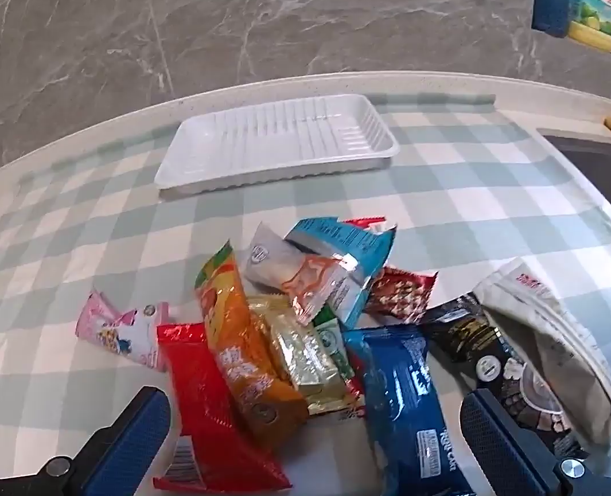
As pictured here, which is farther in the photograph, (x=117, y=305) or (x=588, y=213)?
(x=588, y=213)

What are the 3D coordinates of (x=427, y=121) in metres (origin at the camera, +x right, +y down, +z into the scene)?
(0.188, -0.202, 0.511)

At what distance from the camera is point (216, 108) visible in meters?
0.554

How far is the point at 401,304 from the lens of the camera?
9.31 inches

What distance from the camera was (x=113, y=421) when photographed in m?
0.214

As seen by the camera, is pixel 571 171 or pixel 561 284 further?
pixel 571 171

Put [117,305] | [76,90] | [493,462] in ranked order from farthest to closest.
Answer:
[76,90]
[117,305]
[493,462]

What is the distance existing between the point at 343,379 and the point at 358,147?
33.1 centimetres

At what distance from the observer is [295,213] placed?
1.185 feet

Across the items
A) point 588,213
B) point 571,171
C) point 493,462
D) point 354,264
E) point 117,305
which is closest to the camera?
point 493,462

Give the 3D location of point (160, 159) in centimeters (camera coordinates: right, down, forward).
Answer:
(-21.4, -13.7, 48.8)

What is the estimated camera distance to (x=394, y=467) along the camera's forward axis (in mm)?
160

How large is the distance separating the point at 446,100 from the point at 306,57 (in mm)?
267

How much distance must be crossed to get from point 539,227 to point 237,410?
34.8 cm

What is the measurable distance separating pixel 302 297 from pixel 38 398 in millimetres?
252

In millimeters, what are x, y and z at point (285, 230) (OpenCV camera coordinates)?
(-19, -17, 342)

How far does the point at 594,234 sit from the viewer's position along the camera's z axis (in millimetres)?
317

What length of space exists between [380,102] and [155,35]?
1.295 feet

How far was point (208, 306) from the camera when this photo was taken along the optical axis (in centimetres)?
20.8

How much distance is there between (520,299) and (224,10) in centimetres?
56.1

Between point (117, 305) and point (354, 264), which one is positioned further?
point (117, 305)

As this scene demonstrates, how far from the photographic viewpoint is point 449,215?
0.344m

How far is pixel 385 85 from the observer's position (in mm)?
584
